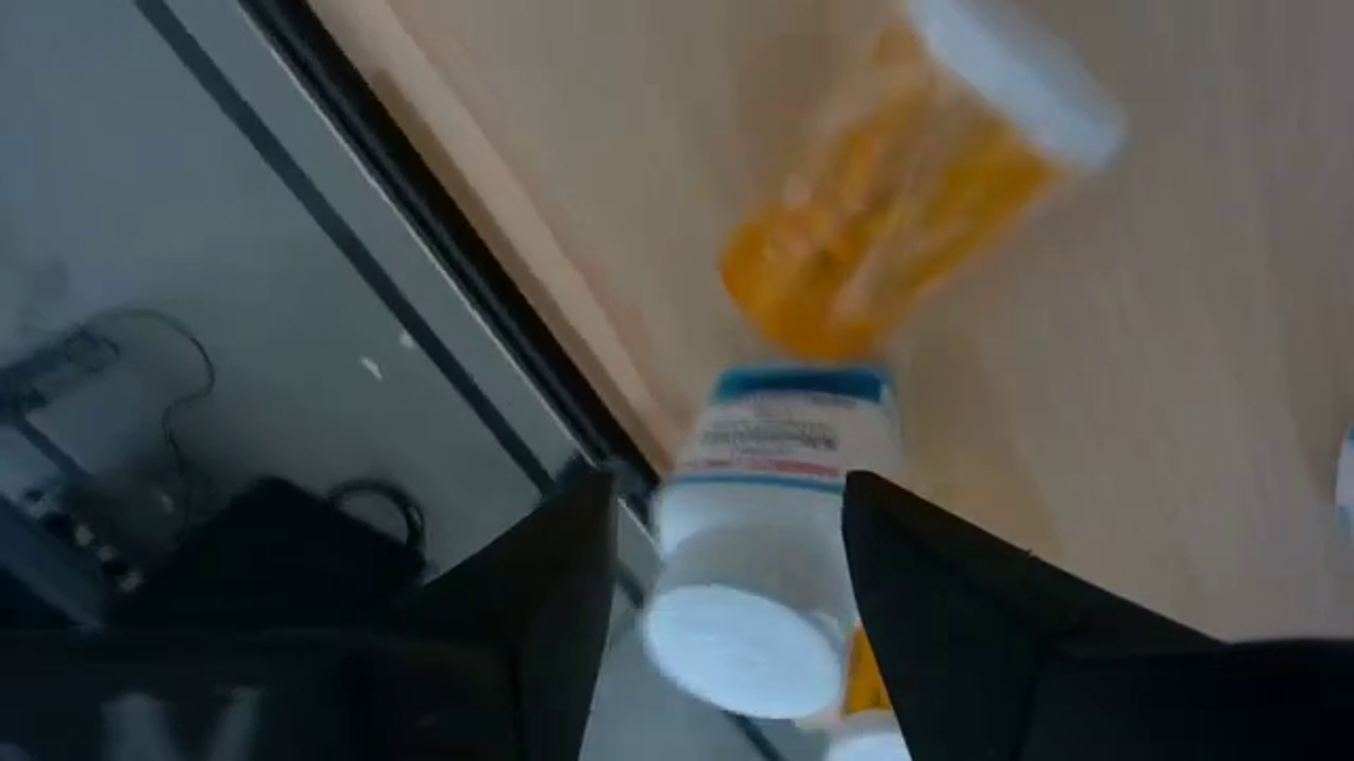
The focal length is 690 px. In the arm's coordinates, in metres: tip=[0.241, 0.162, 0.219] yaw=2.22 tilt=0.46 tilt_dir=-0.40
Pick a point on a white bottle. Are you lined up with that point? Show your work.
White bottle: at (766, 527)
Spot straight below the gripper: (816, 365)
Error right in the image ~ -0.001 m
Error up in the image ~ -0.022 m
Image right, in the arm's axes = (cos(yaw), sin(yaw)) = (cos(2.22), sin(2.22)) = (-0.605, 0.797)
Image up, in the arm's axes = (-sin(yaw), cos(yaw)) = (-0.797, -0.605)
Move = error right * image right + error up * image up = -0.001 * (-0.605, 0.797) + (-0.022) * (-0.797, -0.605) = (0.018, 0.013) m
Goal = tip + move = (0.241, 0.162) + (0.018, 0.013) = (0.259, 0.175) m
Length of the move = sqrt(0.018**2 + 0.013**2) = 0.022 m
Lined up (within 0.02 m)? 0.022 >= 0.02, so no
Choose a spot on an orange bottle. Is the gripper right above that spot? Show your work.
Orange bottle: at (889, 201)
Spot straight below the gripper: (816, 365)
Error right in the image ~ 0.011 m
Error up in the image ~ 0.037 m
Image right, in the arm's axes = (cos(yaw), sin(yaw)) = (cos(2.22), sin(2.22)) = (-0.605, 0.797)
Image up, in the arm's axes = (-sin(yaw), cos(yaw)) = (-0.797, -0.605)
Move = error right * image right + error up * image up = 0.011 * (-0.605, 0.797) + 0.037 * (-0.797, -0.605) = (-0.036, -0.014) m
Goal = tip + move = (0.241, 0.162) + (-0.036, -0.014) = (0.205, 0.148) m
Length of the move = sqrt((-0.036)**2 + (-0.014)**2) = 0.039 m
Lined up (within 0.02 m)? 0.039 >= 0.02, so no
